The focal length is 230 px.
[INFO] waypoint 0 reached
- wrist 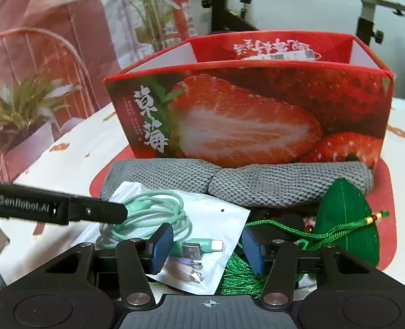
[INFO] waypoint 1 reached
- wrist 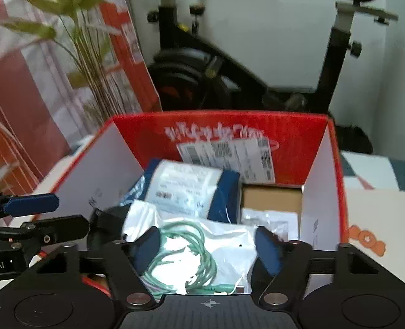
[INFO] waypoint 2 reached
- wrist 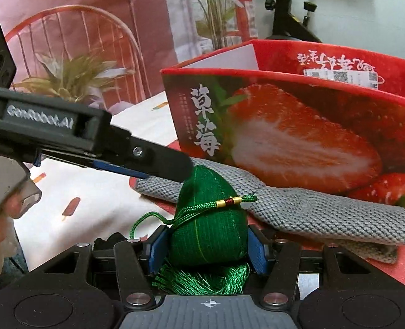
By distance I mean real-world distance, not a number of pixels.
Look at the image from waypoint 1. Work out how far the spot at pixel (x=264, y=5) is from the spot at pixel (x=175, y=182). 87.3 cm
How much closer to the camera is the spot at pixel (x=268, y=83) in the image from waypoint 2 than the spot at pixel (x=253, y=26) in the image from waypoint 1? 67.5 cm
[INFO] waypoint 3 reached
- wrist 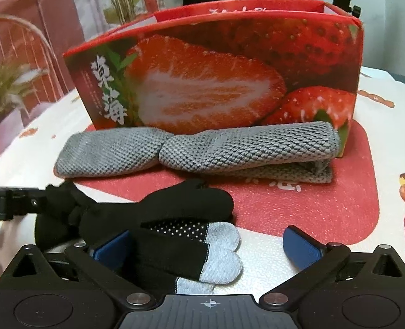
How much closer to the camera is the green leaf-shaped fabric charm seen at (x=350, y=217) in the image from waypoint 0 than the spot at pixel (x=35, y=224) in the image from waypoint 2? 14.0 cm
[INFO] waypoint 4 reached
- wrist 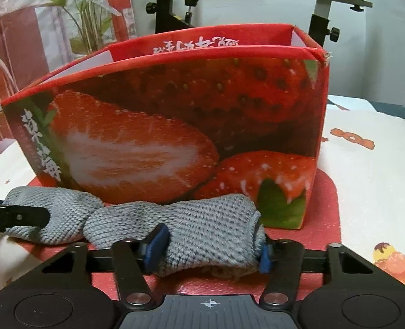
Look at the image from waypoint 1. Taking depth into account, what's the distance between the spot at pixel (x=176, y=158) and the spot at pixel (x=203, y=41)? 57.3 cm
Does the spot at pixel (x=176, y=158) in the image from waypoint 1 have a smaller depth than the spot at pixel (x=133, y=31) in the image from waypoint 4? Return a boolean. True
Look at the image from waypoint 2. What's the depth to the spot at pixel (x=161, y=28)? 53.6 cm
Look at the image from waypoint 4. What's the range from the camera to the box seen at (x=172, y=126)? 13.5 cm
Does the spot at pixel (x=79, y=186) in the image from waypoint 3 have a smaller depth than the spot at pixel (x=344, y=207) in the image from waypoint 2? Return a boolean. False
